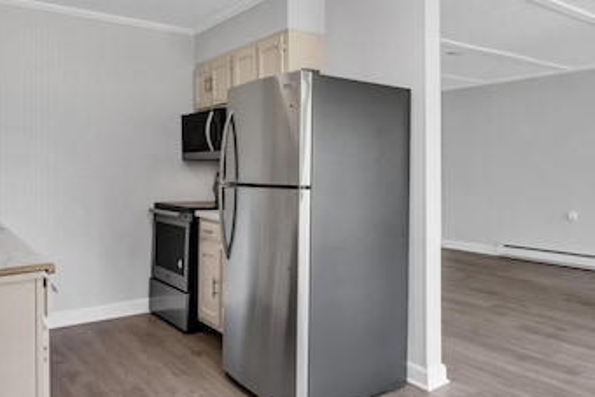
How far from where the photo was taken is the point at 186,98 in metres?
4.66

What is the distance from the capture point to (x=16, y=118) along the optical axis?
12.9ft

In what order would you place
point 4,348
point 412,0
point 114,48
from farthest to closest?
point 114,48, point 412,0, point 4,348

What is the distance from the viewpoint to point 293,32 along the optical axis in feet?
11.2

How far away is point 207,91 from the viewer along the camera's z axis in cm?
440

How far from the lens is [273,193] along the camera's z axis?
264 cm

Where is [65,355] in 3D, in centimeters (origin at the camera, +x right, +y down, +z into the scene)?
(-155, 105, 348)

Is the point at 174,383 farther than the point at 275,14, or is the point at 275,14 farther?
the point at 275,14

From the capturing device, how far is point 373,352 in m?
2.76

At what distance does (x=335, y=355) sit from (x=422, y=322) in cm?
59

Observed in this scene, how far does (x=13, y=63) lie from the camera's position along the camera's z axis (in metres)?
3.91

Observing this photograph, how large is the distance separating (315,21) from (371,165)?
1397 mm

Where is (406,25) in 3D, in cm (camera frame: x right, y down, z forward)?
(67, -105, 287)

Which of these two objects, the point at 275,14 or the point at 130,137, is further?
the point at 130,137

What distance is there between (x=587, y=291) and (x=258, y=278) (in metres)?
4.05

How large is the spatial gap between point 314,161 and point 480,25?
278 cm

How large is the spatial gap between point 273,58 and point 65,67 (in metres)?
1.81

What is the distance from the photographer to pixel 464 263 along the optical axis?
6.64m

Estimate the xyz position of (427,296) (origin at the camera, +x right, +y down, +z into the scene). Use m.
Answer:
(0.77, 0.57, 2.85)

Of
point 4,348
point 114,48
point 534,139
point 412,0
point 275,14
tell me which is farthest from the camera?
point 534,139

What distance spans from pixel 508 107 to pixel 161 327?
558cm

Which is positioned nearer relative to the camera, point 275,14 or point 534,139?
point 275,14

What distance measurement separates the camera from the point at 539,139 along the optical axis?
656 centimetres
